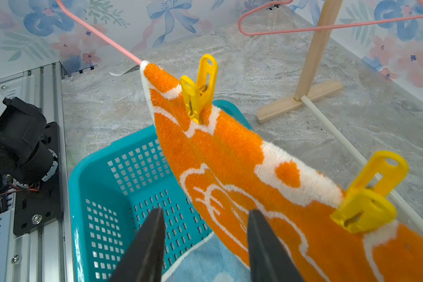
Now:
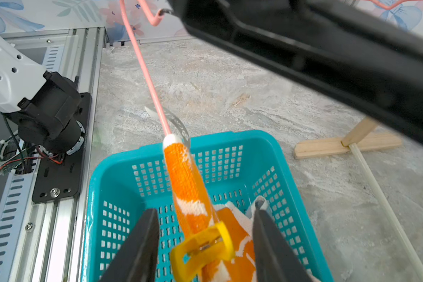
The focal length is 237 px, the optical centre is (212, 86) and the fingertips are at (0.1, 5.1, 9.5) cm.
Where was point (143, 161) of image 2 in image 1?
[118, 155]
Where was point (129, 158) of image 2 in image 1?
[103, 155]
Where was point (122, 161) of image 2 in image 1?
[97, 159]
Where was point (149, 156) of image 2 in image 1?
[123, 147]
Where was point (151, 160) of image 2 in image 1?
[125, 152]
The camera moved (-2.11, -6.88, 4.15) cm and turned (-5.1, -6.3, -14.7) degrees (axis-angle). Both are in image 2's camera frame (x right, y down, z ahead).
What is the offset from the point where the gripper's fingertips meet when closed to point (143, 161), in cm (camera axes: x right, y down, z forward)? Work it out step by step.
Match in image 1: (118, 155)
Lens distortion: small
Corrected for the turn = (118, 155) rotated by (5.1, 6.3, 14.7) degrees = (137, 109)
Parallax in y = 109 - 161 = -52 px
Pixels from centre = 109 - 86 = 23 px
Depth = (focal length * move down - pixels from centre * move ahead) / parallax = (237 * (-6.88) - 23 * 4.15) / (-52) = (-1630.56 - 95.45) / (-52) = -1726.01 / (-52) = 33.2 cm
Right of the camera ~ -9.6 cm
Down from the camera ~ 9.9 cm
Offset = (right, down, depth) - fingertips = (-9.6, 9.9, 33.2) - (0.1, 5.1, 9.5) = (-9.7, 4.8, 23.7) cm
If I closed now, would that point be between the fingertips? no
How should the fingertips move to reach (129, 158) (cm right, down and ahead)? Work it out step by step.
Match in image 1: (103, 155)
Lens distortion: small
Corrected for the turn = (103, 155) rotated by (5.1, 6.3, 14.7) degrees = (124, 106)
Parallax in y = 106 - 158 = -52 px
Pixels from centre = 106 - 86 = 20 px
Depth = (focal length * move down - pixels from centre * move ahead) / parallax = (237 * (-6.88) - 20 * 4.15) / (-52) = (-1630.56 - 83) / (-52) = -1713.56 / (-52) = 33.0 cm
Right of the camera ~ -11.5 cm
Down from the camera ~ 9.4 cm
Offset = (right, down, depth) - fingertips = (-11.5, 9.4, 33.0) - (0.1, 5.1, 9.5) = (-11.6, 4.3, 23.5) cm
If I closed now, would that point be between the fingertips? no
